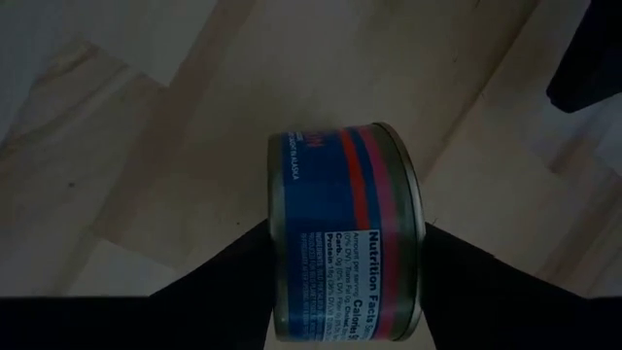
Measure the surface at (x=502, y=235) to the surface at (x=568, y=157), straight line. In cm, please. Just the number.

6.3

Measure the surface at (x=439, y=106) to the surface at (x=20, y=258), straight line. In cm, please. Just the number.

21.6

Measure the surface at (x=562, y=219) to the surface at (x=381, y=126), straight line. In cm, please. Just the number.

17.6

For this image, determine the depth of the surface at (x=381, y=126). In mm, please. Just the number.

103

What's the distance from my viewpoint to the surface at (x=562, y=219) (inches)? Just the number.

7.9

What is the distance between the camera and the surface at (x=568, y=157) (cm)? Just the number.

19.3

